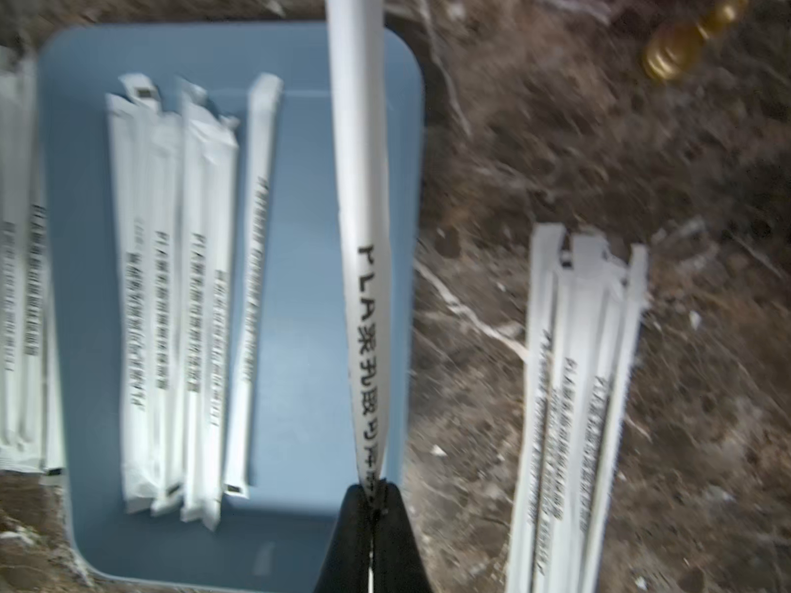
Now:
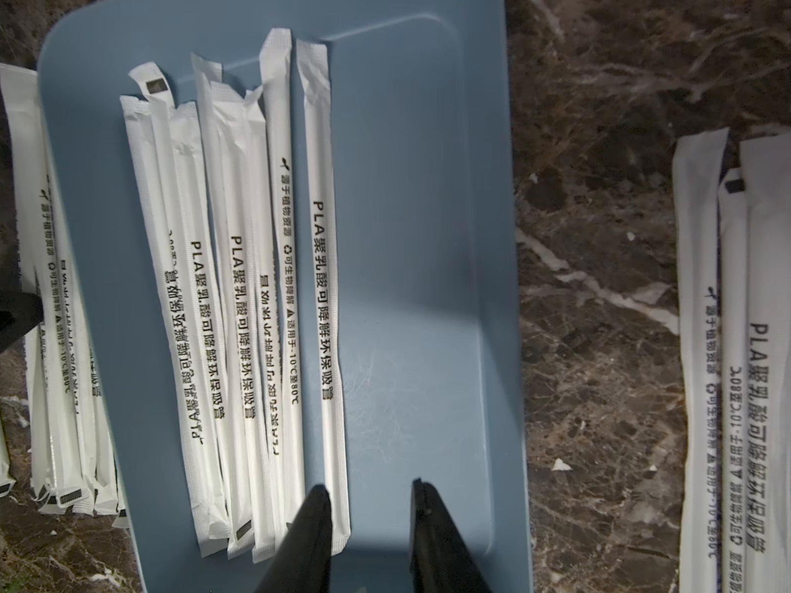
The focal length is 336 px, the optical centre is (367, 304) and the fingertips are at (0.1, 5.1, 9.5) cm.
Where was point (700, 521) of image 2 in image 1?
[525, 497]
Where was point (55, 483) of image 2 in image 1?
out of view
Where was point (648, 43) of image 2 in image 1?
[523, 155]
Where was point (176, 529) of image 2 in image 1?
[106, 484]
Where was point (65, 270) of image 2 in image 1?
[11, 233]
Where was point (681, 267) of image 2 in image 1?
[530, 313]
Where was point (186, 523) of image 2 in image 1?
[114, 481]
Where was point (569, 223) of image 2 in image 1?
[461, 269]
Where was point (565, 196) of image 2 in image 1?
[460, 249]
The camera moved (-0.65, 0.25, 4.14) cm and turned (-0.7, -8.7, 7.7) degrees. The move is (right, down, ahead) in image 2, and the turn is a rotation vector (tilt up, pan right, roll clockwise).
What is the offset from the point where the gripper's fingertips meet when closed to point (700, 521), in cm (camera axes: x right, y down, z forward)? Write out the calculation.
Same point in image 1: (525, 497)
Lens distortion: small
With the camera's turn undone = (525, 497) rotated by (0.7, 8.7, -7.7) degrees = (619, 481)
Parallax in x = 619 - 700 = -81 px
Pixels from centre = 619 - 367 = 252 px
Depth = (focal length × move right - pixels from centre × move ahead) / parallax = (336 × (-0.65) - 252 × 4.14) / (-81) = (-218.4 - 1043.28) / (-81) = -1261.68 / (-81) = 15.6 cm
Right of the camera ≈ 15.6 cm
Down from the camera ≈ 9.4 cm
From the fingertips = (right, down, depth) - fingertips = (15.6, 9.4, 15.6) - (0.1, 5.1, 9.5) = (15.5, 4.3, 6.1) cm
Between the fingers? no
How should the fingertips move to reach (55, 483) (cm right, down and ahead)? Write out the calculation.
Same point in image 1: out of view, so can't triangulate
Depth ≈ 22.5 cm
Right of the camera ≈ -21.0 cm
Down from the camera ≈ 11.2 cm
From the fingertips = (right, down, depth) - fingertips = (-21.0, 11.2, 22.5) - (0.1, 5.1, 9.5) = (-21.1, 6.1, 13.0) cm
Between the fingers? no
